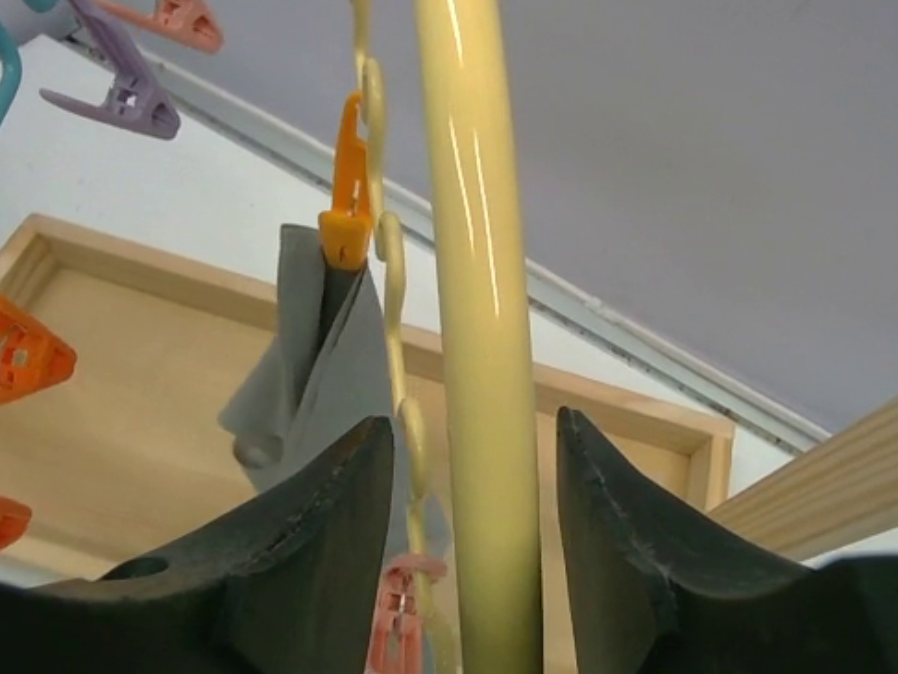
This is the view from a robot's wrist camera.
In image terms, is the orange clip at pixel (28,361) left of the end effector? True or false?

true

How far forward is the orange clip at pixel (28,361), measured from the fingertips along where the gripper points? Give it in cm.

about 4.7 centimeters

